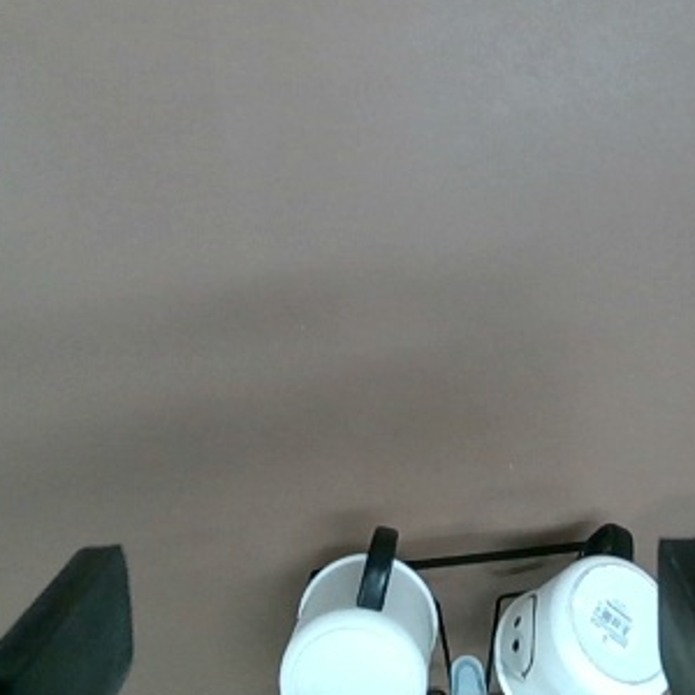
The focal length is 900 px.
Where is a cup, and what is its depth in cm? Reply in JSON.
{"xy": [353, 668], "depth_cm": 52.0}
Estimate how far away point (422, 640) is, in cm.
55.2
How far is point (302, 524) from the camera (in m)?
0.660
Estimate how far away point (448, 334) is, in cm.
64.4
